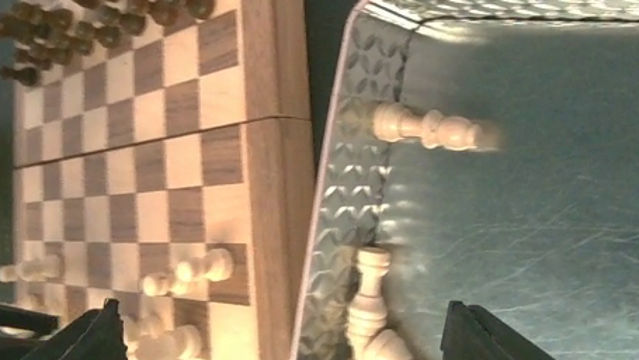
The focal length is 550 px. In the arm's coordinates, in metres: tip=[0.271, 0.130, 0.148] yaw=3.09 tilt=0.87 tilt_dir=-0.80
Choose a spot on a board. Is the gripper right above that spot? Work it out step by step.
Board: pixel (163, 149)
Spot straight below the gripper: (532, 263)
Offset right in the picture ≈ -0.189 m
Offset up in the picture ≈ 0.051 m
Picture right, in the arm's axes = (cos(yaw), sin(yaw)) = (cos(3.09), sin(3.09)) = (-0.999, 0.052)
Picture up, in the arm's axes = (-sin(yaw), cos(yaw)) = (-0.052, -0.999)
Move = offset right · picture right + offset up · picture up = -0.189 · (-0.999, 0.052) + 0.051 · (-0.052, -0.999) = (0.186, -0.061) m
Target = tip + move = (0.271, 0.130) + (0.186, -0.061) = (0.457, 0.069) m
Length of the move = √(0.186² + (-0.061)²) = 0.196 m
Lined up (within 0.02 m)? 0.196 ≥ 0.02, so no
